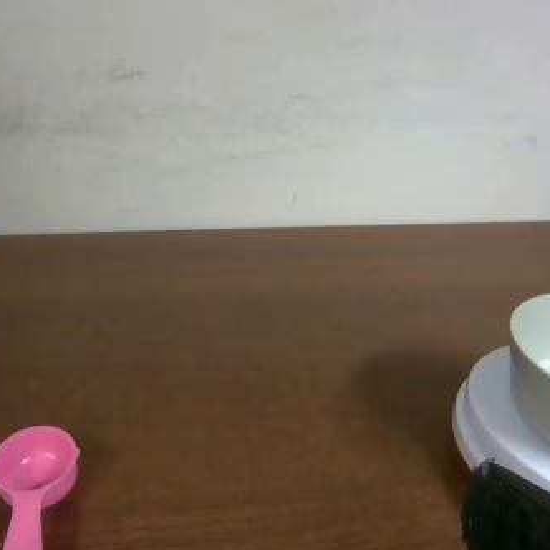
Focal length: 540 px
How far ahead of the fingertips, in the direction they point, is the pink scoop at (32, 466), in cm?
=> 15.7 centimeters
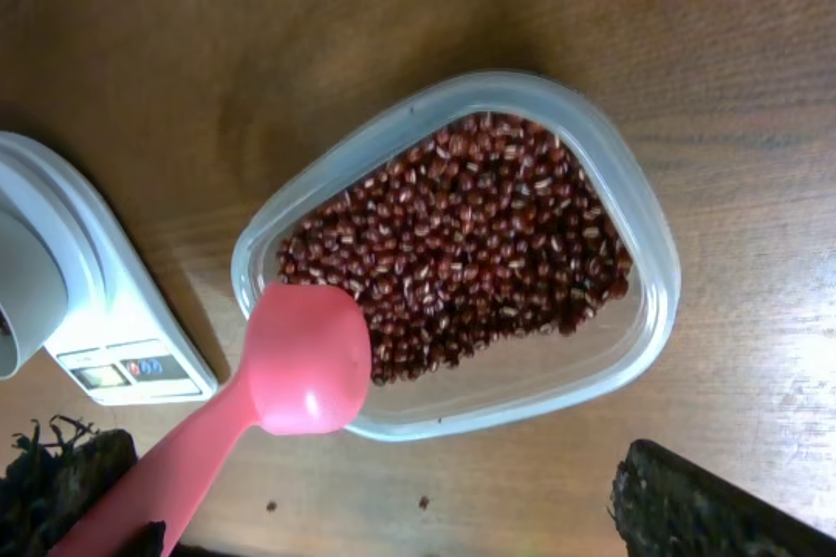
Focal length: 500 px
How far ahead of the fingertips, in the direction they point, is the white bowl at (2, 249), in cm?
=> 19.9 centimeters
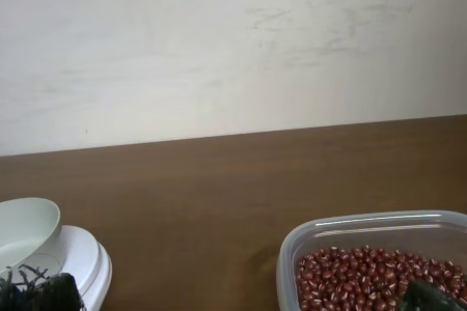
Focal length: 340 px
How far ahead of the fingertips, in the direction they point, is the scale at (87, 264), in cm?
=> 17.4 centimeters
